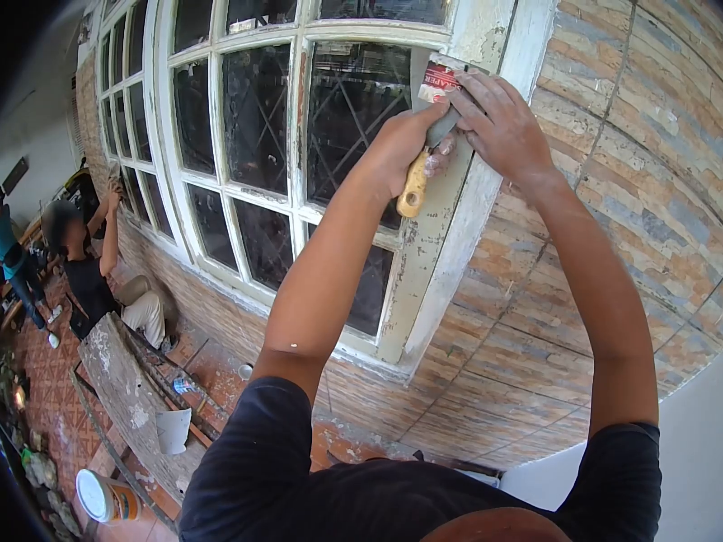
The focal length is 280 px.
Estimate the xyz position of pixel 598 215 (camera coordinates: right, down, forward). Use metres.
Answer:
(0.338, -0.086, 0.286)

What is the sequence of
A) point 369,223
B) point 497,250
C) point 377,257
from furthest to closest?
1. point 377,257
2. point 497,250
3. point 369,223

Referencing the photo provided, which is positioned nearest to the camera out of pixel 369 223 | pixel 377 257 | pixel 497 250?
pixel 369 223

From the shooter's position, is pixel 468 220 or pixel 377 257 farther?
pixel 377 257

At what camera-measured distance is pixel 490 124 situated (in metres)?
0.25

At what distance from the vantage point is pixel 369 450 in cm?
127.3

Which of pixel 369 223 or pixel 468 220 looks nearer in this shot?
pixel 369 223

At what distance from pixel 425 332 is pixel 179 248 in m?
1.03

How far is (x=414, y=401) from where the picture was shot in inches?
34.21

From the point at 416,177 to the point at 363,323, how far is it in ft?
1.73

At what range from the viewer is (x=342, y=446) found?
1269 mm

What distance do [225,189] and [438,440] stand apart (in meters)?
1.28

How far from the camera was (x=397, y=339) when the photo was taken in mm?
709

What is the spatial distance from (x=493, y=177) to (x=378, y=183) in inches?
7.82

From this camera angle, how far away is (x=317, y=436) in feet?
4.33

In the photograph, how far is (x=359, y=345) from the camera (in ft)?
2.66

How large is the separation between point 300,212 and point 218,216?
38.7 centimetres

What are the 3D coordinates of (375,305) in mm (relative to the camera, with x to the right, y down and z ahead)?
(36, 90, 732)

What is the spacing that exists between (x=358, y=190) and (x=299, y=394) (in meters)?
0.22

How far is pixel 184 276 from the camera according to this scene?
1138 mm

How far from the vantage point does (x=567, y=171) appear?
0.28 m

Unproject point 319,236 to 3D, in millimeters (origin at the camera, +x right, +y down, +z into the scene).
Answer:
(-46, -37, 296)
